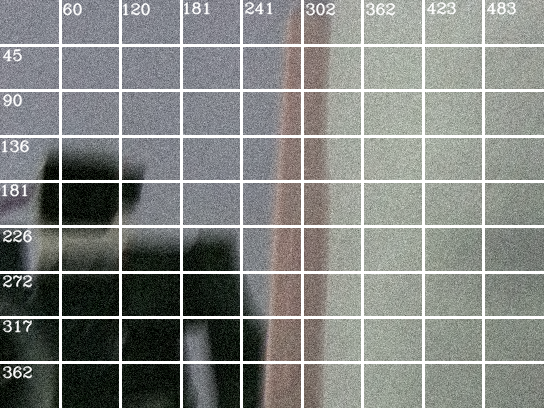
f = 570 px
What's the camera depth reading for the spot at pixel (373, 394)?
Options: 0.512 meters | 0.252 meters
0.512 meters
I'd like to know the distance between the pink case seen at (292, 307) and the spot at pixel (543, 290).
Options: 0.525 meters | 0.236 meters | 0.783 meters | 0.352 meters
0.236 meters
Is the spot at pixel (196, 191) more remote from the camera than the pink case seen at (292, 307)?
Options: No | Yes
Yes
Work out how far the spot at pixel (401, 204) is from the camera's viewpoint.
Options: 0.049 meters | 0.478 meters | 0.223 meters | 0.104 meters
0.478 meters
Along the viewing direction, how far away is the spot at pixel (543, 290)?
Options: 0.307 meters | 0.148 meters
0.307 meters
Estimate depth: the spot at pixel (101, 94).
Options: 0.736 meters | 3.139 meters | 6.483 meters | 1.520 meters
0.736 meters
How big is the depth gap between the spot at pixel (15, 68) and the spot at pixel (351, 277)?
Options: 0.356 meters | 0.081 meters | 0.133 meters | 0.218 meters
0.133 meters
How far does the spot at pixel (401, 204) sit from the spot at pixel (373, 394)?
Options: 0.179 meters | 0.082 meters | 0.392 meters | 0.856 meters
0.179 meters
